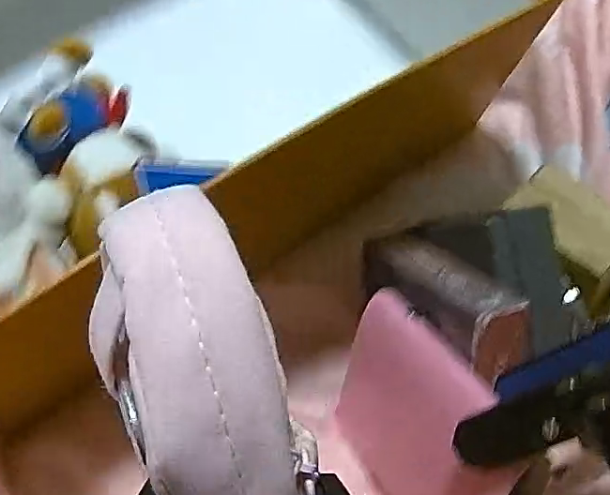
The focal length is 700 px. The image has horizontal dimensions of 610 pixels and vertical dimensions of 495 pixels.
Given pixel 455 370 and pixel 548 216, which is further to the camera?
pixel 548 216

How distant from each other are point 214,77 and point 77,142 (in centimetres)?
11.2

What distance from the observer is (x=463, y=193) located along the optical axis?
368mm

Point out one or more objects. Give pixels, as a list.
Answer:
- open mustard-yellow cardboard box [367, 170]

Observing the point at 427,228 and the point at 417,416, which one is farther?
the point at 427,228

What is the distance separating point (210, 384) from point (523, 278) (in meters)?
0.190

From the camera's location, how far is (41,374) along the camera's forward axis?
234mm

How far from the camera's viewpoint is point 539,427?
185mm

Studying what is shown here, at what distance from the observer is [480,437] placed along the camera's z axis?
0.673ft

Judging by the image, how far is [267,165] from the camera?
0.772 ft

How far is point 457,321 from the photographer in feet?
0.868

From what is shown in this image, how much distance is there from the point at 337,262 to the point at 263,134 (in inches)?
3.09

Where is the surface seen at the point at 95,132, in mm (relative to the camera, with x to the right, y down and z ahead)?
(-88, -50, 285)

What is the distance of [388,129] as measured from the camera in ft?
0.955

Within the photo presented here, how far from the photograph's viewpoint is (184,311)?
118 mm

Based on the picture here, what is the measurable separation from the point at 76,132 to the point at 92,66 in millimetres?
96

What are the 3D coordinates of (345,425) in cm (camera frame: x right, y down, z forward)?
(1.7, 7.2, 28.0)

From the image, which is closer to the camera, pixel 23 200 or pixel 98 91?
pixel 23 200
